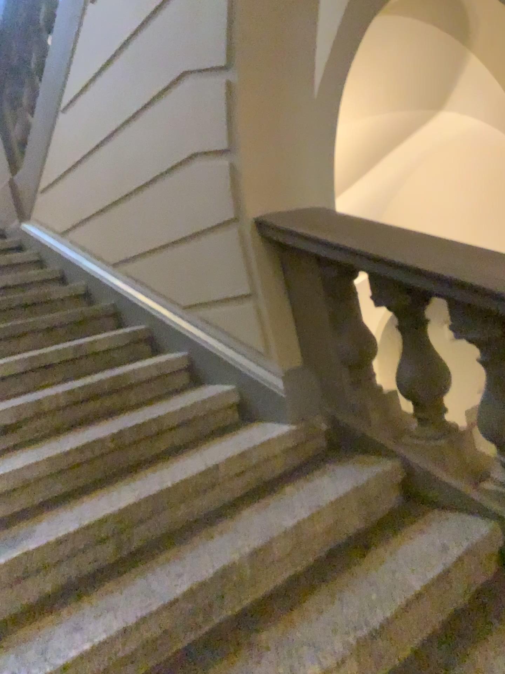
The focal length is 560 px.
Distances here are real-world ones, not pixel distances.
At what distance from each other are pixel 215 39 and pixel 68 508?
1703 millimetres

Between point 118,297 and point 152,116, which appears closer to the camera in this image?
point 152,116

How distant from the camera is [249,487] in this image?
1959 millimetres

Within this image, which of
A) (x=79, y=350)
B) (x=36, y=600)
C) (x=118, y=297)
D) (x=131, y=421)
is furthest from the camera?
(x=118, y=297)

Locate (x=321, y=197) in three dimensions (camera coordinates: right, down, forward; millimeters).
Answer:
(293, -555, 2369)

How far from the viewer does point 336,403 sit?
7.10 feet

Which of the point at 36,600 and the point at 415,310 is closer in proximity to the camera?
the point at 36,600

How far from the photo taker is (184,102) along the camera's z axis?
2.30m

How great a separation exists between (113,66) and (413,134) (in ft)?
9.46

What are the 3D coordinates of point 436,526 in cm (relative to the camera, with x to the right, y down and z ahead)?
(57, 61, 174)

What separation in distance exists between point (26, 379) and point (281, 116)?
5.07 feet

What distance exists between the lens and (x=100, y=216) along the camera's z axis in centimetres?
313

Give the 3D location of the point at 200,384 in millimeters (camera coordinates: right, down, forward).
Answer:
(-235, 250, 2578)

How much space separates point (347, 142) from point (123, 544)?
3.82m

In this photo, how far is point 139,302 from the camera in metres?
2.89

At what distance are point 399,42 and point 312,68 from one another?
1.85 metres

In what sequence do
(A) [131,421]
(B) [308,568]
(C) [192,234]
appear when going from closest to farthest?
(B) [308,568]
(A) [131,421]
(C) [192,234]

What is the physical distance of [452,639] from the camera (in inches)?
57.2

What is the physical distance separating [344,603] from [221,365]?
1187 millimetres

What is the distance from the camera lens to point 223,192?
2.21 metres

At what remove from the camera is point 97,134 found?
9.69 ft

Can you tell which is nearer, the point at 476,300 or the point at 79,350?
the point at 476,300

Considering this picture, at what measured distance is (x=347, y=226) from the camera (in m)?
2.07
